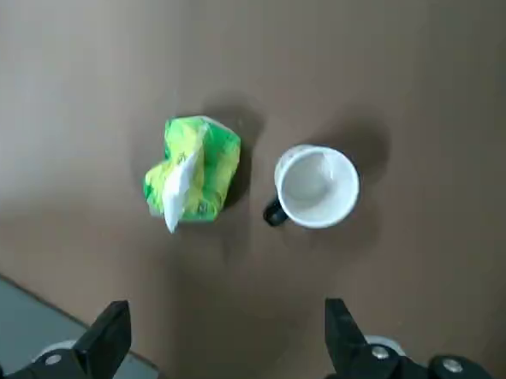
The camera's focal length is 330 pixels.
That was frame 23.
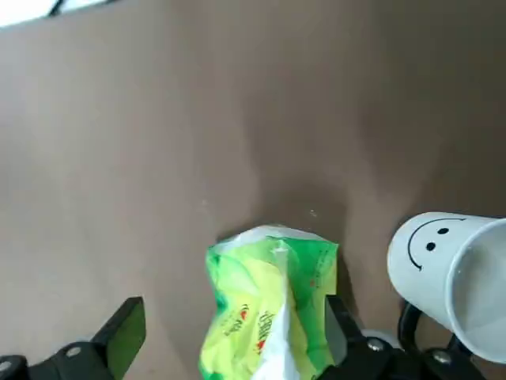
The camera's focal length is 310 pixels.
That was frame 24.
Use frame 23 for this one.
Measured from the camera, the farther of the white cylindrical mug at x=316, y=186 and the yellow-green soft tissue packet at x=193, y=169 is the white cylindrical mug.
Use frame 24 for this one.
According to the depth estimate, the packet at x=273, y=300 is 7.7 in from the camera.
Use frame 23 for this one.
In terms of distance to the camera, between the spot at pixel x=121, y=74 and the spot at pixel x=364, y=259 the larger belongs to the spot at pixel x=364, y=259.
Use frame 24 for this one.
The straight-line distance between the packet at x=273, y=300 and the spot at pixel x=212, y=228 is 3.7 in.
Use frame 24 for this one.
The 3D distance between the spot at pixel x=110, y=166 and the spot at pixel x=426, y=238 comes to 10.2 in.
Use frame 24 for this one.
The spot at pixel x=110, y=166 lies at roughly 10.2 in from the camera.
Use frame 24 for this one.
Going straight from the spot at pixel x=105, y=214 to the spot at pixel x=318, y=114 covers 8.0 in.
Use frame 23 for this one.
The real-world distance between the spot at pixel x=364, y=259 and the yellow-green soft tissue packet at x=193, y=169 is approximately 11.6 in.
